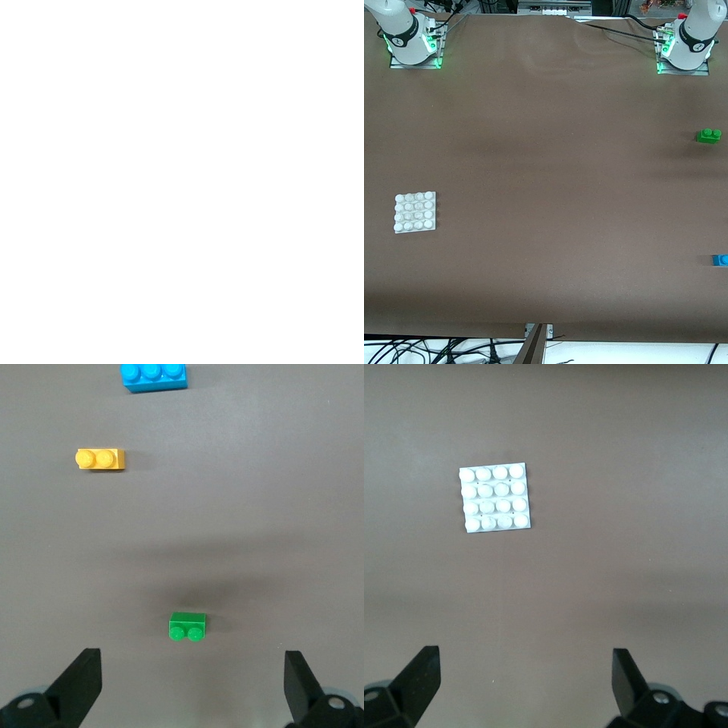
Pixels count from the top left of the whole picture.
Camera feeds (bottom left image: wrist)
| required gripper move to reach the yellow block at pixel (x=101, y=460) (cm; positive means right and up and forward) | [-16.3, 15.4, 32.4] |
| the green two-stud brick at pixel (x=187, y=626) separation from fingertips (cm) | 38.7 |
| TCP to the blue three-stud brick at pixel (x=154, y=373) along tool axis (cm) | 30.3 |
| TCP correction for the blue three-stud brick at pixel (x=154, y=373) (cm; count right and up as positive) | [-7.6, 27.3] |
